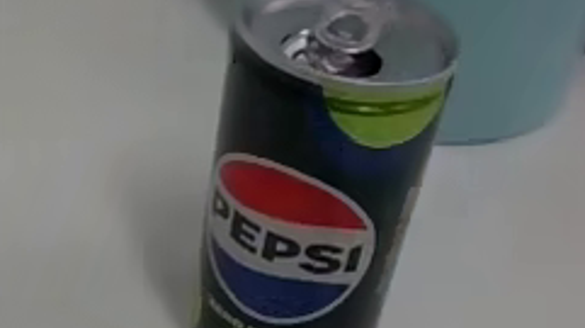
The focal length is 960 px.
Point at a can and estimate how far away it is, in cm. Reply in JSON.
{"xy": [328, 122], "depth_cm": 20.4}
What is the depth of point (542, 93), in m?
0.38
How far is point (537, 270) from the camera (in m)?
0.32
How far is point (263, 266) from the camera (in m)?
0.23
